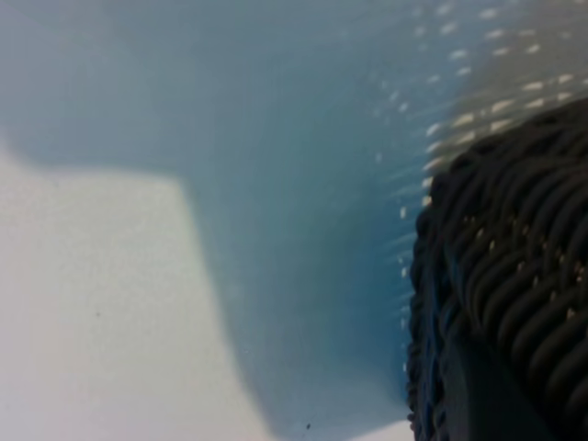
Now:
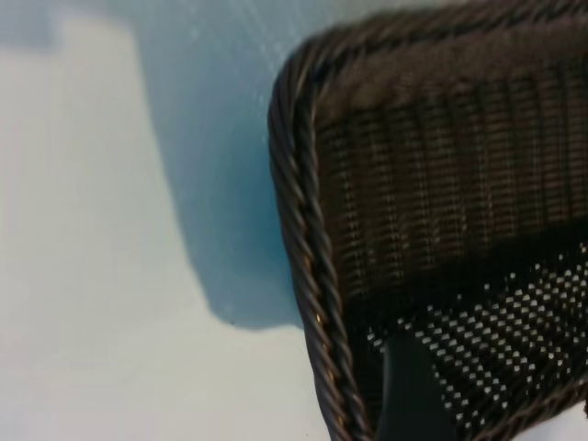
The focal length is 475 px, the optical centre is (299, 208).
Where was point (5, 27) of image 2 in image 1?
out of view
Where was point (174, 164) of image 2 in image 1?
[222, 263]
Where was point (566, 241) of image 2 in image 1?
out of view
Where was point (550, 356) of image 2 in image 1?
out of view
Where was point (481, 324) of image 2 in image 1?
out of view
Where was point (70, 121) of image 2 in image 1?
[46, 225]
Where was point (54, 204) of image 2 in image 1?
[29, 342]
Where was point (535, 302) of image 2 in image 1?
out of view
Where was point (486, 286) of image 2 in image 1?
out of view
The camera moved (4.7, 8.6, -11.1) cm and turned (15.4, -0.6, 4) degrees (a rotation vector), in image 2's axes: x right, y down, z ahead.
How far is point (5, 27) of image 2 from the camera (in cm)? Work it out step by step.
Match in image 1: out of view, so can't triangulate
Estimated depth ≈ 21.4 cm
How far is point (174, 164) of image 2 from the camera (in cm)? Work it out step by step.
Match in image 1: (222, 263)
Lens distortion: small
Corrected for the turn = (222, 263) rotated by (-15.4, 0.6, -4) degrees = (231, 405)
Shift in y = 405 - 164 = 241 px
Pixels from centre = 405 - 208 = 197 px
Depth = (focal length × move down - pixels from centre × move ahead) / shift = (475 × 8.6 - 197 × (-11.1)) / 241 = (4085 - (-2186.7)) / 241 = 6271.7 / 241 = 26.0 cm
